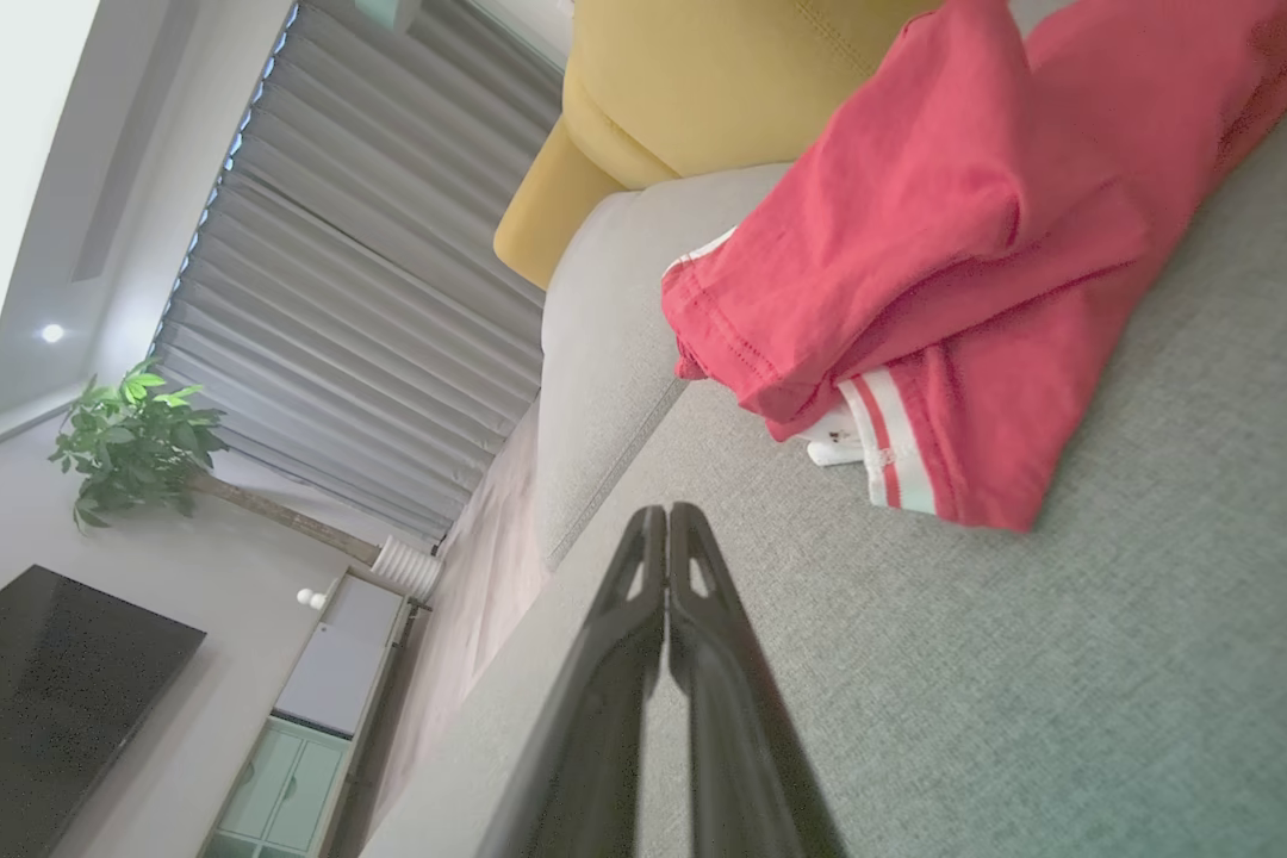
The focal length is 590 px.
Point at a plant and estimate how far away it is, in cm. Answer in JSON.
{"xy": [136, 434], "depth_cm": 283.8}
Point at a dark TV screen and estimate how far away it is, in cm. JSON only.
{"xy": [28, 703], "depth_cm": 191.4}
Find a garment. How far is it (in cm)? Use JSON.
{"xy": [970, 238], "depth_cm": 15.3}
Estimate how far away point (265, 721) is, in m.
2.135
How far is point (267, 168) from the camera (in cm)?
308.1
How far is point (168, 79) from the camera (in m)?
2.611
